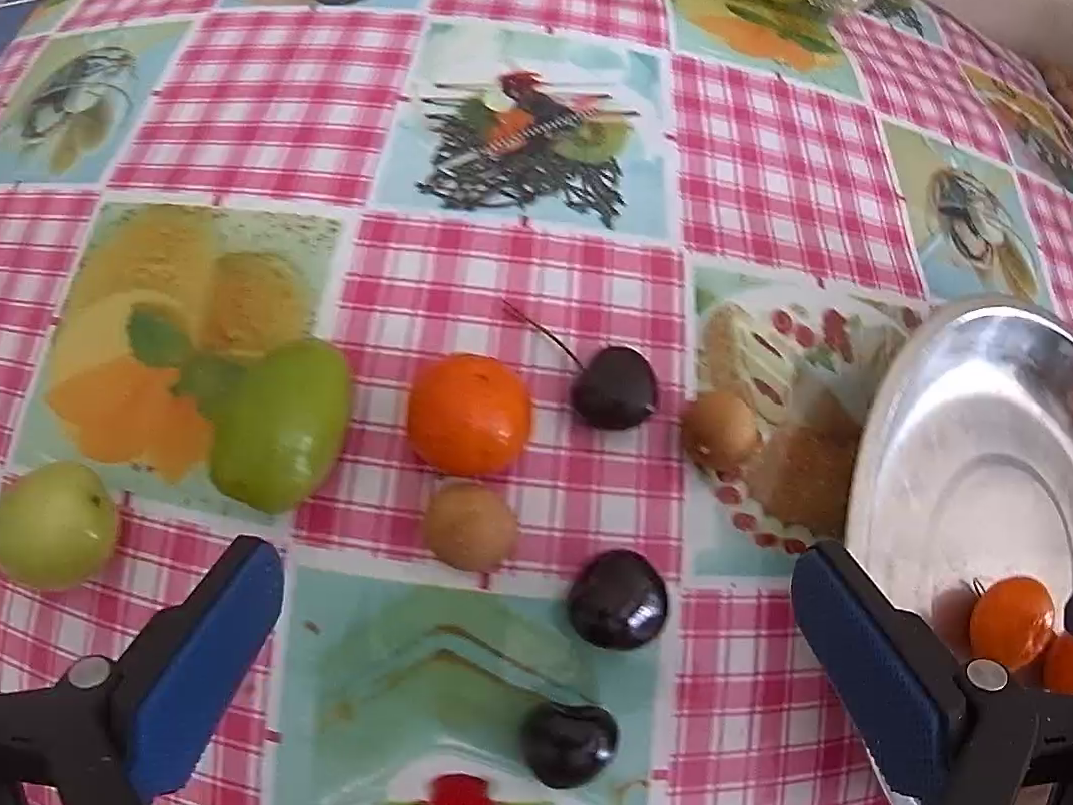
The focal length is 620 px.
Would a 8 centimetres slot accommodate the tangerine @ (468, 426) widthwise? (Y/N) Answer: Y.
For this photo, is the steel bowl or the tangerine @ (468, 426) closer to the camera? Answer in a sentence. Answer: The tangerine is closer to the camera.
